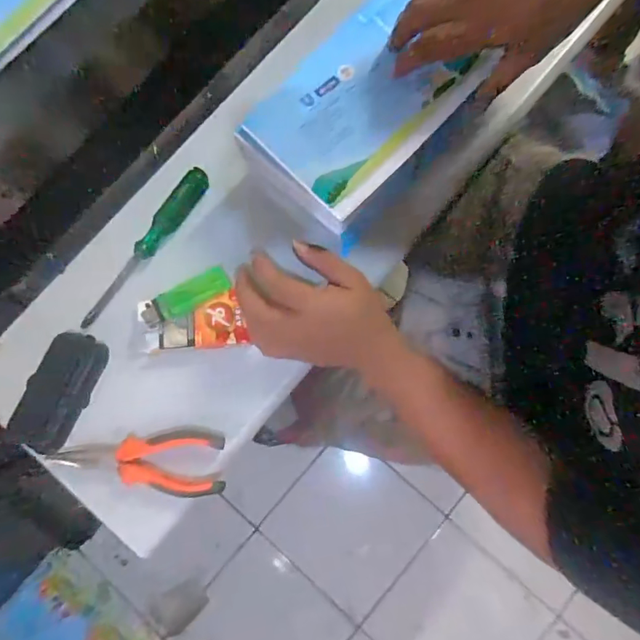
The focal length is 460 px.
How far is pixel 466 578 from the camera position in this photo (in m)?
1.085

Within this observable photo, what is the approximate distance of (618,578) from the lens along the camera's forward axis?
0.339 metres

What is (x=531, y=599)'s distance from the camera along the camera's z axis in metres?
1.060

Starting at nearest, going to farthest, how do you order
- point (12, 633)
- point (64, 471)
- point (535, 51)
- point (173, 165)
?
point (535, 51) → point (64, 471) → point (173, 165) → point (12, 633)

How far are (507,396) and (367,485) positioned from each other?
2.323 feet

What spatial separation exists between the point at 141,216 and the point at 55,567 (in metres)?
0.945

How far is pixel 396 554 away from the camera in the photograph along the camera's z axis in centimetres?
106.1

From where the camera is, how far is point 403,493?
1102 mm

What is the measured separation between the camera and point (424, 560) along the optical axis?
1.091m

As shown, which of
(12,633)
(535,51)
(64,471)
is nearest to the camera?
(535,51)

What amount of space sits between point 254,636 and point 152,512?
792mm

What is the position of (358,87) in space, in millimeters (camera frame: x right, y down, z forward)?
(33, -197, 391)

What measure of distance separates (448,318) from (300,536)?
76.7 cm

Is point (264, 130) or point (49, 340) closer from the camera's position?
point (264, 130)

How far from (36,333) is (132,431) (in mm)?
135

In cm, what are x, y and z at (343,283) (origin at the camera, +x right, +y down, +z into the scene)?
(2.0, -3.1, 39.3)

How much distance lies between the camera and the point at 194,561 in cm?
102.2

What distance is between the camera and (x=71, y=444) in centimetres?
42.4

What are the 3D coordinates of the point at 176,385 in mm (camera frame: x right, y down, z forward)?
(-137, 63, 439)

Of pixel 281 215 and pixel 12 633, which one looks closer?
pixel 281 215

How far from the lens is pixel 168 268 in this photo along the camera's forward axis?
1.517 feet

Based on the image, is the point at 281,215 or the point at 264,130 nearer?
the point at 264,130

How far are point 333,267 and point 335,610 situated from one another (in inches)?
36.80
